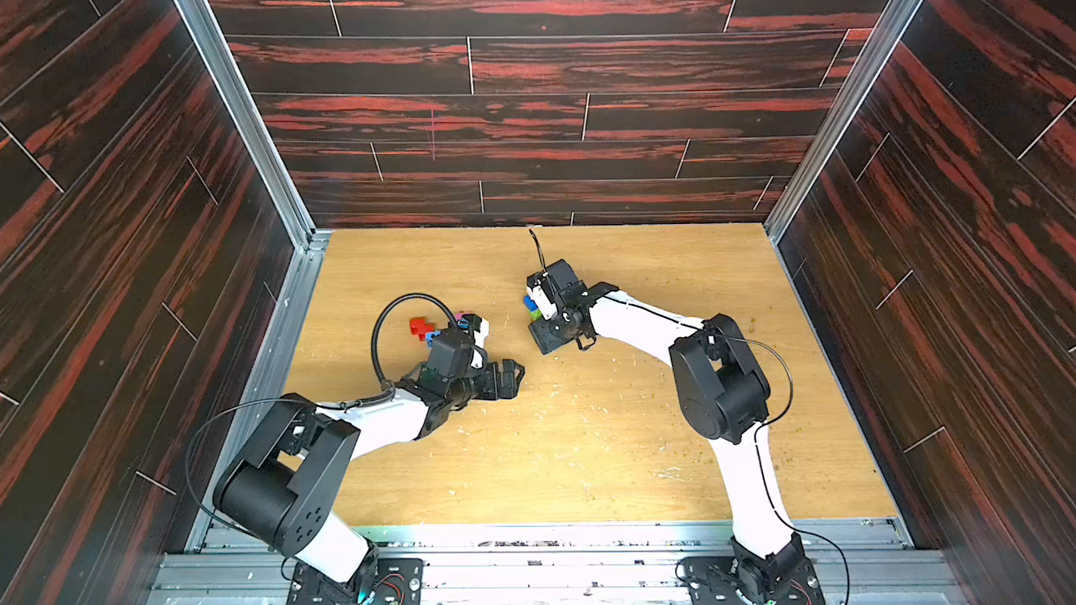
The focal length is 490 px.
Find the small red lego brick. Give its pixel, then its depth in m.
(416, 324), 1.045 m
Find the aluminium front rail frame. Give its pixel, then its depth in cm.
(483, 580), 76.5 cm
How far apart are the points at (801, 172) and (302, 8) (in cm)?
105.5
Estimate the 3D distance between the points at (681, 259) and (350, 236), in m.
0.819
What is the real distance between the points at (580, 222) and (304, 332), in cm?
68.8
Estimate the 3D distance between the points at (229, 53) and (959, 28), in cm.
120.3
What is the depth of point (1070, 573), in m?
0.600
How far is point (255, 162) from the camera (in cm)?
104.6
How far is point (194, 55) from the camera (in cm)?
85.9
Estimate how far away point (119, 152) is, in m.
0.689
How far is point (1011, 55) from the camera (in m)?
0.658
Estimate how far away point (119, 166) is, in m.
0.691
